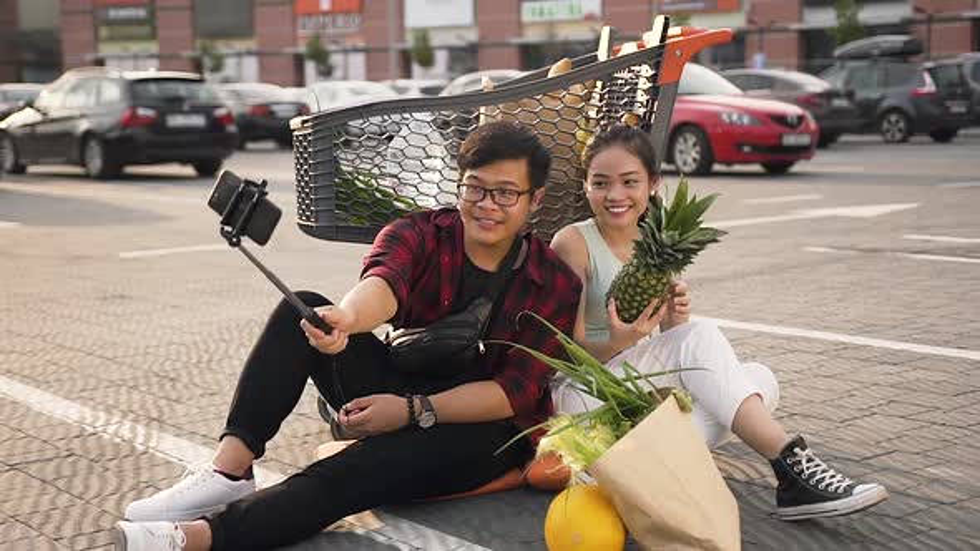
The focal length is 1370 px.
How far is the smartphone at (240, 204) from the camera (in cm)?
288.3
